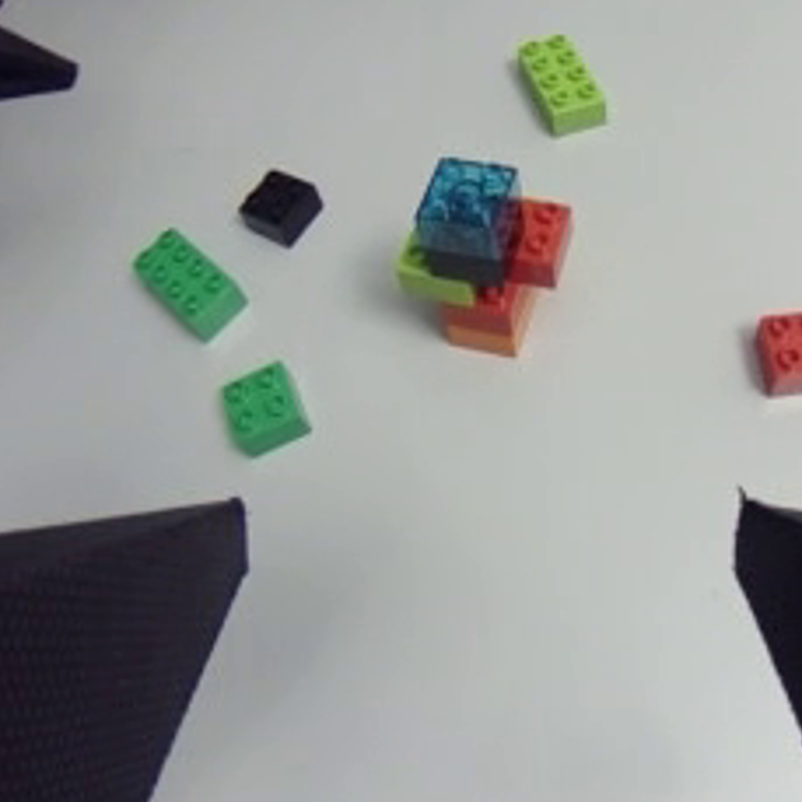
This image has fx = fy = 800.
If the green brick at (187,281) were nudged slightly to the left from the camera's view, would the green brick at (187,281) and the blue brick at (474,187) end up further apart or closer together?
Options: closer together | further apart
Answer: further apart
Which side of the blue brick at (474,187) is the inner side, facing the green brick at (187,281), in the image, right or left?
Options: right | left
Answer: left
